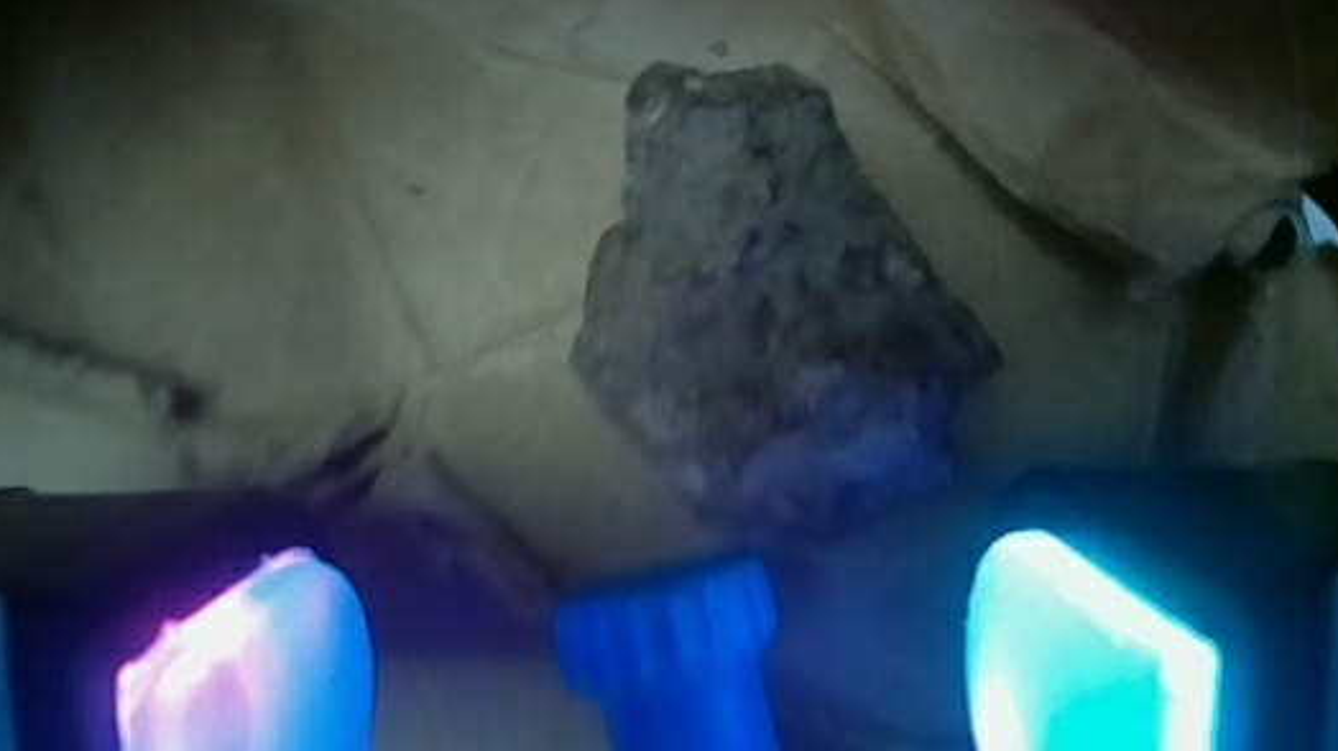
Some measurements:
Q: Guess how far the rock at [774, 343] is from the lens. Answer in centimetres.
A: 6.5 centimetres
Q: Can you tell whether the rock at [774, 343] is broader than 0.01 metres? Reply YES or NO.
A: YES
